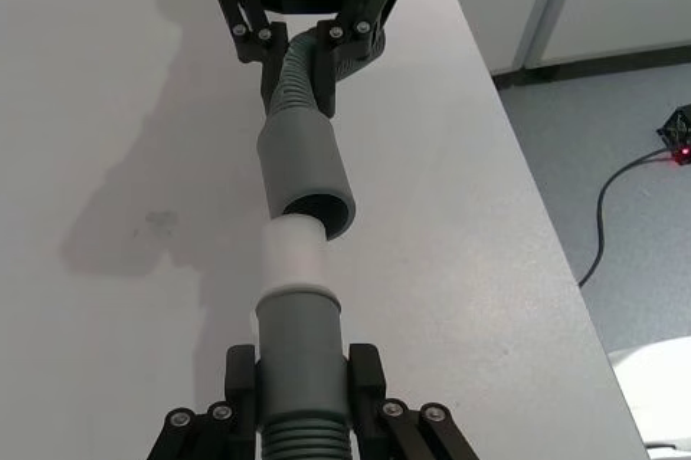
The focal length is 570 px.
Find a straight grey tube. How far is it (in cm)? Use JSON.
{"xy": [304, 161], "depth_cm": 19.0}
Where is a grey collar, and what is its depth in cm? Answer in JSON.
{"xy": [298, 342], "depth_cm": 16.4}
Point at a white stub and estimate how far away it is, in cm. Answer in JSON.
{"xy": [292, 258], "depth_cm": 17.7}
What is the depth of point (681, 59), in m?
1.45
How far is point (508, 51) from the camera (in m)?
1.33
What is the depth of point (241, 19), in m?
0.21
